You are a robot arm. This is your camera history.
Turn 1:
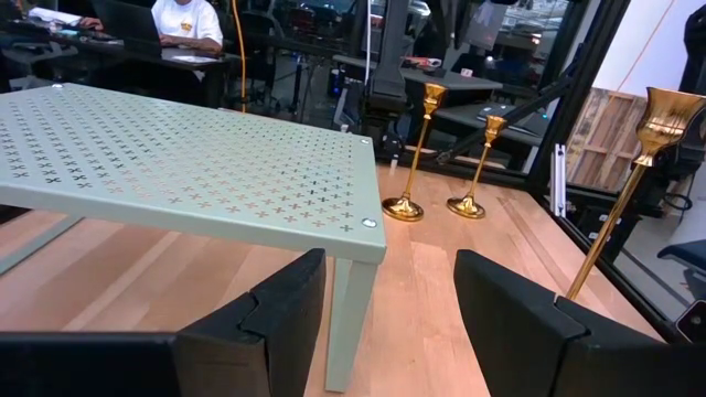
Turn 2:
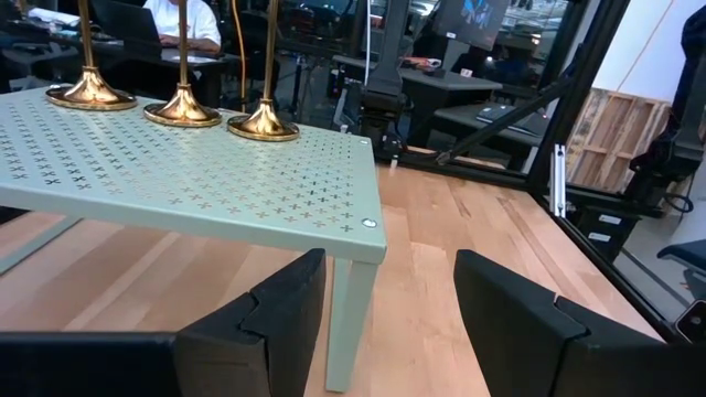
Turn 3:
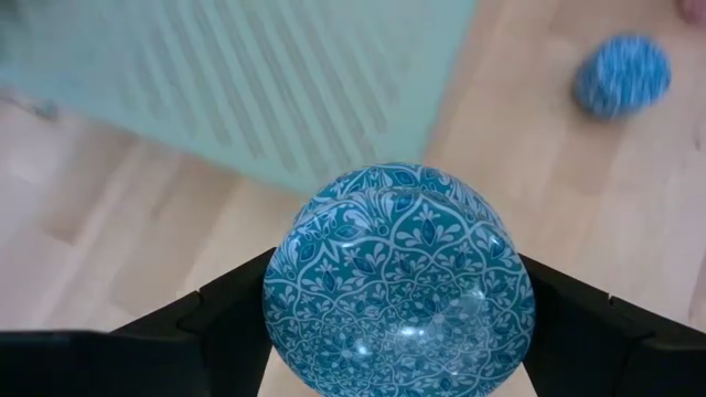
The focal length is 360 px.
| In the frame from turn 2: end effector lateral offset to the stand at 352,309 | 13mm left |
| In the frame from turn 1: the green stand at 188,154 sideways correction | 134mm left |
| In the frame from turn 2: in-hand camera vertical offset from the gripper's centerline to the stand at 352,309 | 87mm down |
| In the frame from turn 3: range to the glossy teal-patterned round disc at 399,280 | 70mm |
